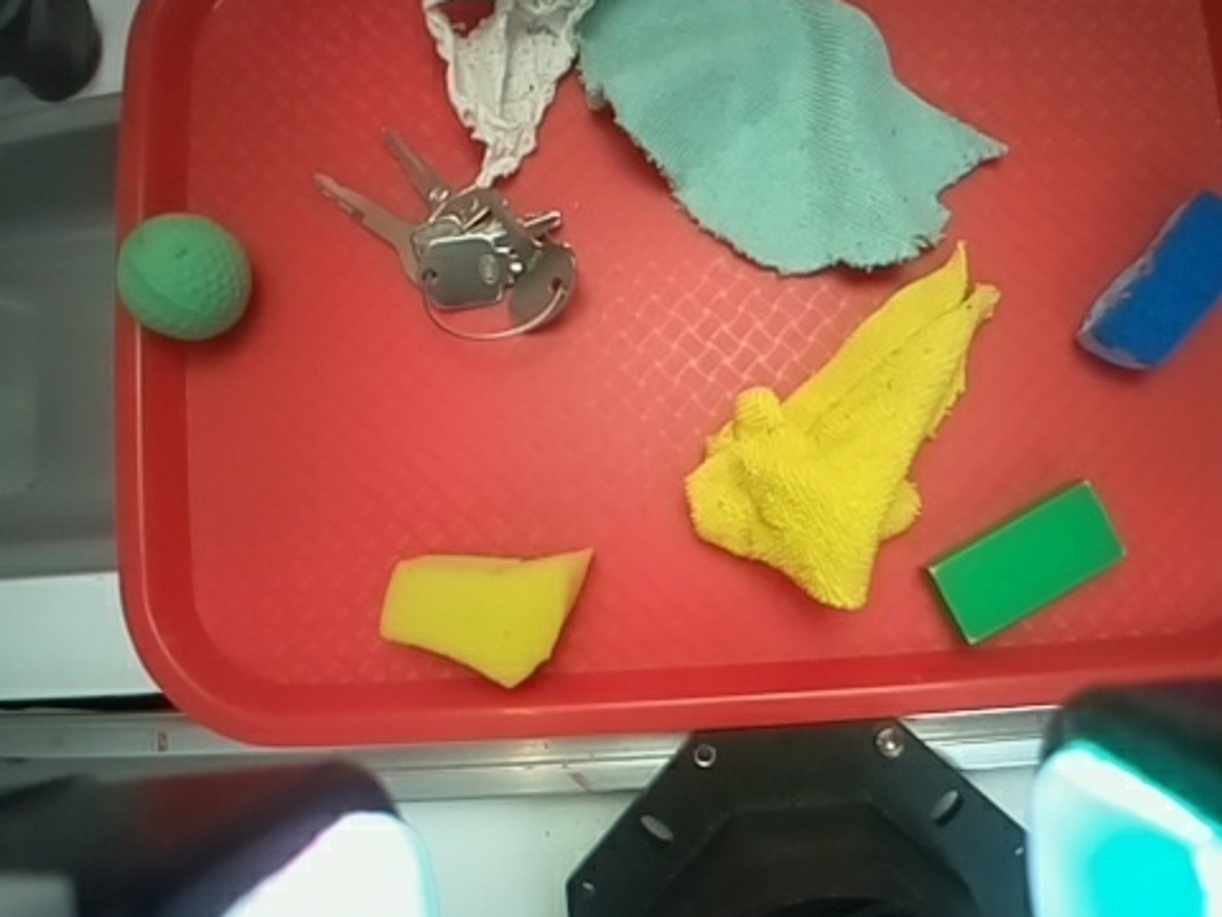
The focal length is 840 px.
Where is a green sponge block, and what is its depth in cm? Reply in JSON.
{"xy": [1024, 564], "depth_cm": 27.2}
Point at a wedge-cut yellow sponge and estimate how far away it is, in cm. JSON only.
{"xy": [484, 612], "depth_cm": 26.6}
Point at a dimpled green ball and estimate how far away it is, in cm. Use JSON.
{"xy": [184, 278], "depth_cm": 25.8}
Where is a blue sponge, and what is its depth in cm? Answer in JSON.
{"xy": [1174, 284], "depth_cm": 27.2}
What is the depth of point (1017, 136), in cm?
29.3
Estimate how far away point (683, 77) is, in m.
0.285
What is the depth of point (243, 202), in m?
0.287
